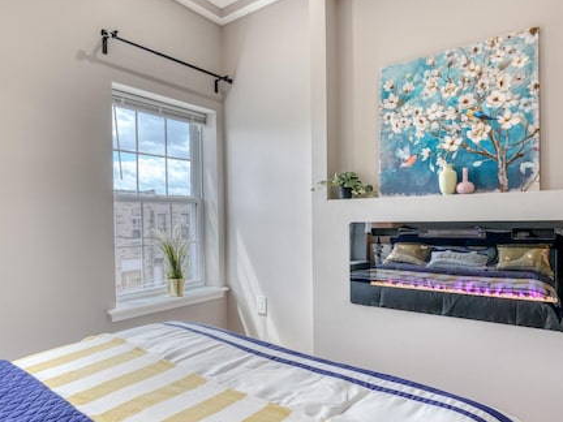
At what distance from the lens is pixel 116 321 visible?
241cm

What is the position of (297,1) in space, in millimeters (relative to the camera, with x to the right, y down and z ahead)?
(110, -1436, 2776)

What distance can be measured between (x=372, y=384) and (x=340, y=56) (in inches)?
81.8

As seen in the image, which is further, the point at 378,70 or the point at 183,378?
the point at 378,70

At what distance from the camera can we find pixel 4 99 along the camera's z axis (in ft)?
6.51

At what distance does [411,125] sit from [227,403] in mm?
1816

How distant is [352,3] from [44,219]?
222cm

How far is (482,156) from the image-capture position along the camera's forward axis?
2.06 m

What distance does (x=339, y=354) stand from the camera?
2423 millimetres

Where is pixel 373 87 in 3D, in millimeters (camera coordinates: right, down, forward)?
(559, -749, 2453)

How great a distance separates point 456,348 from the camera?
2044 millimetres

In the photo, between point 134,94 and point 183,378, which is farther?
point 134,94

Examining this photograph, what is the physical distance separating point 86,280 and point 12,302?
382 mm

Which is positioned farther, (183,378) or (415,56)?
(415,56)

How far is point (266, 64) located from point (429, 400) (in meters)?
2.50

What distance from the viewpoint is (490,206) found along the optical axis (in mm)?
1937

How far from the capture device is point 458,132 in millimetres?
2133

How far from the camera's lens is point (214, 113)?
10.3 feet

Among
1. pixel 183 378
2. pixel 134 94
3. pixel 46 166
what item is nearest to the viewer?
pixel 183 378

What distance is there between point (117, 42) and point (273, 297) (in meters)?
1.97

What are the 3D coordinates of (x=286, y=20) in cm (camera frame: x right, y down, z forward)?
(3, -134, 283)

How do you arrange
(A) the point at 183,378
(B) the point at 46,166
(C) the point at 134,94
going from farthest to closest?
(C) the point at 134,94
(B) the point at 46,166
(A) the point at 183,378

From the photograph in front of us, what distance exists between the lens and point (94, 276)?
7.64 feet
